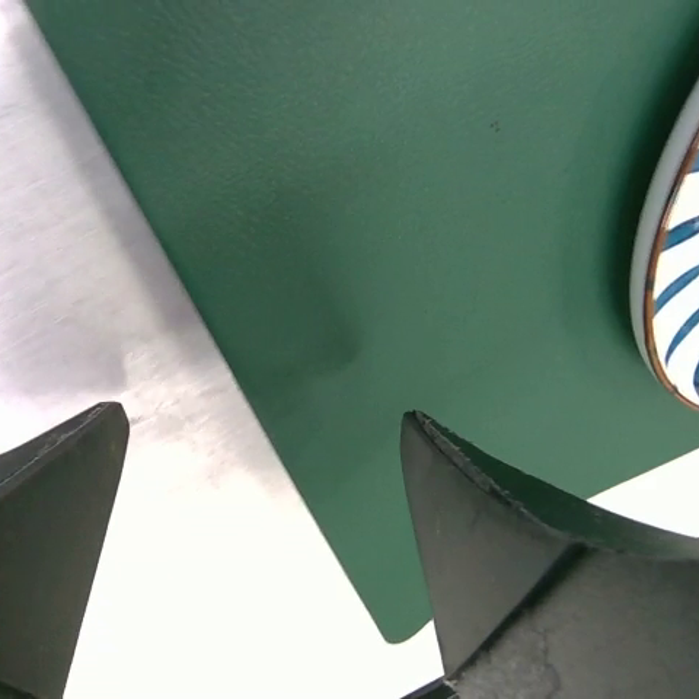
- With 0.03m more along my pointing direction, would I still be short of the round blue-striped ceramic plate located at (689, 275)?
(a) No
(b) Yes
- b
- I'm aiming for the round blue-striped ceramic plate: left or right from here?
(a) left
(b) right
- b
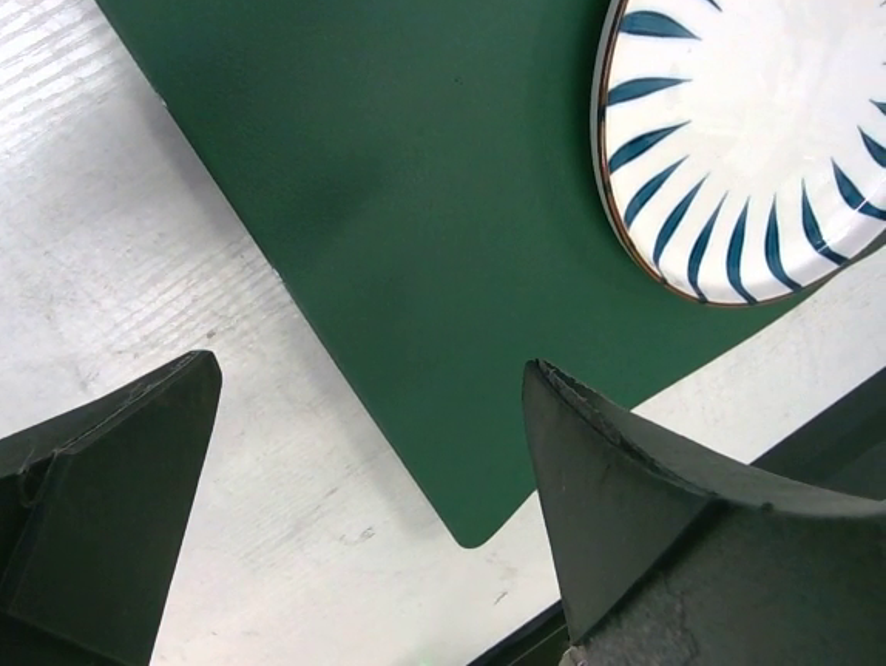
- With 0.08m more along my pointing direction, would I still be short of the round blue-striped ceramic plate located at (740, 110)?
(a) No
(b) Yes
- b
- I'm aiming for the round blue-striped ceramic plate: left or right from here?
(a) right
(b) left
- a
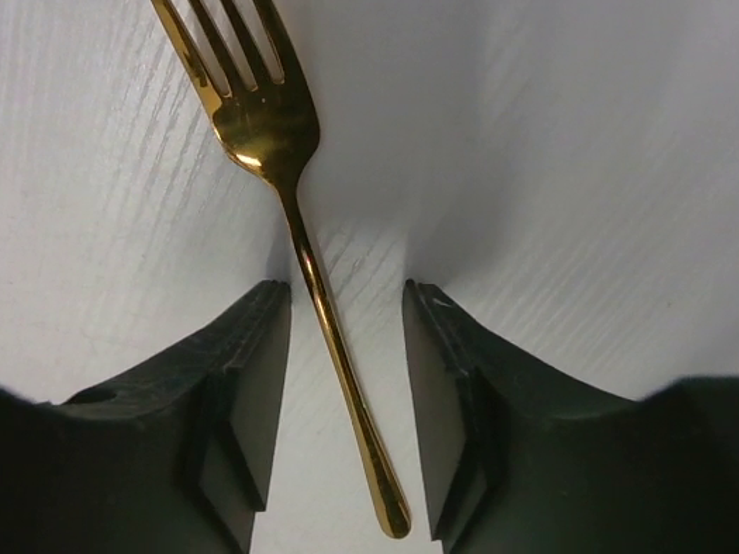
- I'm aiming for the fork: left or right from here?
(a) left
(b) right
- a
